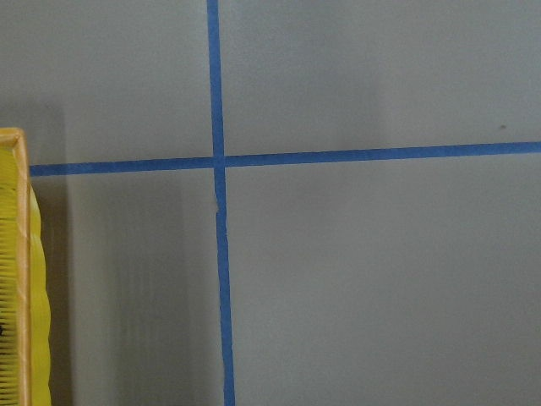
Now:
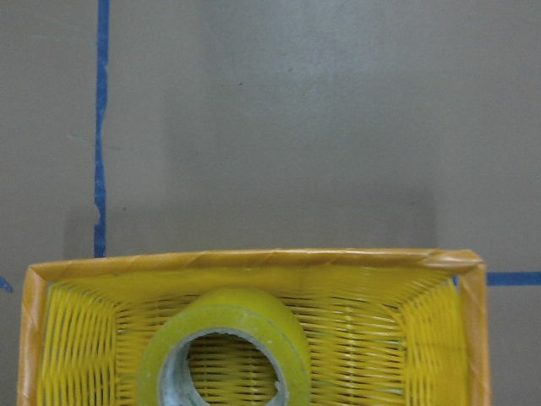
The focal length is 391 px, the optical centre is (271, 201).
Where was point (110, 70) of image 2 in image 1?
out of view
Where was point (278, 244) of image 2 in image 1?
out of view
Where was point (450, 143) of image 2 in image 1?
[77, 55]
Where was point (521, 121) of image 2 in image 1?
[135, 35]
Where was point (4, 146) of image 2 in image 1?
out of view
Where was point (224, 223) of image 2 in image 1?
out of view
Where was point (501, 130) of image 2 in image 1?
[119, 43]
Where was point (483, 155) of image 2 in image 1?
[104, 65]
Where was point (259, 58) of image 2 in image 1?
out of view
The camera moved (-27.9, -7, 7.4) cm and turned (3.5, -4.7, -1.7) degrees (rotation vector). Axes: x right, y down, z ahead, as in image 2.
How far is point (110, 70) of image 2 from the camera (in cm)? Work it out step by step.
Match in image 1: out of view, so can't triangulate
Depth ≈ 32.5 cm
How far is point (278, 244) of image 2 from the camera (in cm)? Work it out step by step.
Match in image 1: out of view, so can't triangulate
Depth ≈ 30.4 cm
